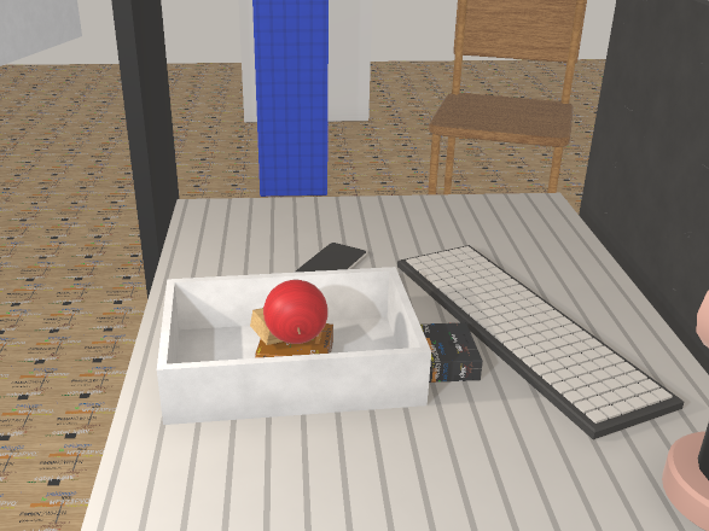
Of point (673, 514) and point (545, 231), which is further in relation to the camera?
point (545, 231)

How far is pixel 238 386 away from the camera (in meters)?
0.849

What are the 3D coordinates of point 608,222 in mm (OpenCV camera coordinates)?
(440, -74, 1376)

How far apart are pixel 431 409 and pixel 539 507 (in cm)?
17.3

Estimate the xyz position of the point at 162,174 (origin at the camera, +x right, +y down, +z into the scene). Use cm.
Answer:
(-50.6, -24.0, 203.0)

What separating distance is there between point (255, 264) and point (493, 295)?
0.363 metres

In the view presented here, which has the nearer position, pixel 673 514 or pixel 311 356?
pixel 673 514

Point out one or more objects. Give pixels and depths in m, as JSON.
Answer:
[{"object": "keyboard", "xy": [541, 343], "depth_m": 0.992}, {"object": "box", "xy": [452, 352], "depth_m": 0.945}]

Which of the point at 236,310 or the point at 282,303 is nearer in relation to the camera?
the point at 282,303

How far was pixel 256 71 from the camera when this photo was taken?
2.887 metres

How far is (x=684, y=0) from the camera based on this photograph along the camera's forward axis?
1.106m

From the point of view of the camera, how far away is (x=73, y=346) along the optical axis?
2.159 meters

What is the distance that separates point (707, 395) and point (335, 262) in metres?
0.536

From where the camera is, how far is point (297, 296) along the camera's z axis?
87.6cm

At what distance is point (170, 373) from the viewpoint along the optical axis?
2.716 feet

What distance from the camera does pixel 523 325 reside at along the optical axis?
102.9 cm

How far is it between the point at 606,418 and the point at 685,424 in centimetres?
9.6

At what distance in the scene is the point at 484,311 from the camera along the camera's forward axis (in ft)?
3.464
